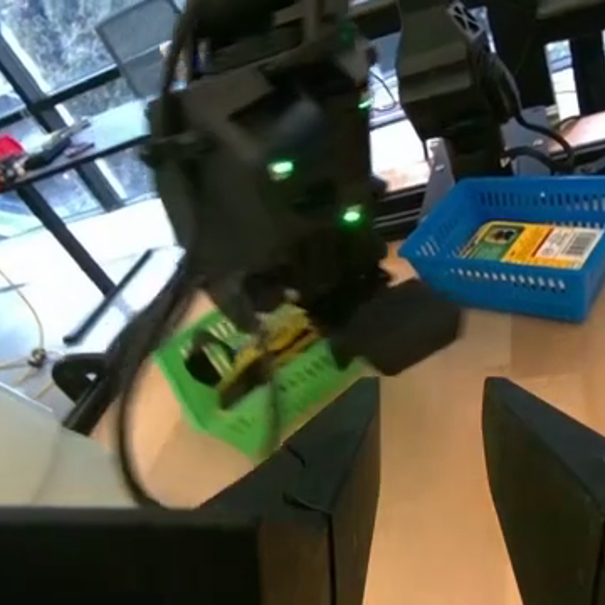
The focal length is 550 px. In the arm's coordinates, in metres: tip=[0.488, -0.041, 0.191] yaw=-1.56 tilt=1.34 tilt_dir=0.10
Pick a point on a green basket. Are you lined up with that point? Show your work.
Green basket: pixel (310, 380)
Where the gripper would land if lowered straight down: below the picture
Error right in the picture ≈ -0.126 m
Error up in the picture ≈ 0.225 m
Picture right, in the arm's axes = (cos(yaw), sin(yaw)) = (cos(-1.56), sin(-1.56)) = (0.011, -1.000)
Picture up, in the arm's axes = (-sin(yaw), cos(yaw)) = (1.000, 0.011)
Move = error right · picture right + error up · picture up = -0.126 · (0.011, -1.000) + 0.225 · (1.000, 0.011) = (0.224, 0.128) m
New position = tip + move = (0.488, -0.041) + (0.224, 0.128) = (0.712, 0.087) m
Distance to move = √(0.224² + 0.128²) = 0.258 m
Lined up (within 0.02 m)? 0.258 ≥ 0.02, so no
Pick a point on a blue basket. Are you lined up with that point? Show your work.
Blue basket: pixel (563, 200)
Where the gripper would land if lowered straight down: below the picture
Error right in the picture ≈ 0.096 m
Error up in the picture ≈ 0.329 m
Picture right, in the arm's axes = (cos(yaw), sin(yaw)) = (cos(-1.56), sin(-1.56)) = (0.011, -1.000)
Picture up, in the arm's axes = (-sin(yaw), cos(yaw)) = (1.000, 0.011)
Move = error right · picture right + error up · picture up = 0.096 · (0.011, -1.000) + 0.329 · (1.000, 0.011) = (0.330, -0.092) m
New position = tip + move = (0.488, -0.041) + (0.330, -0.092) = (0.818, -0.133) m
Distance to move = √(0.330² + (-0.092)²) = 0.343 m
Lined up (within 0.02 m)? 0.343 ≥ 0.02, so no
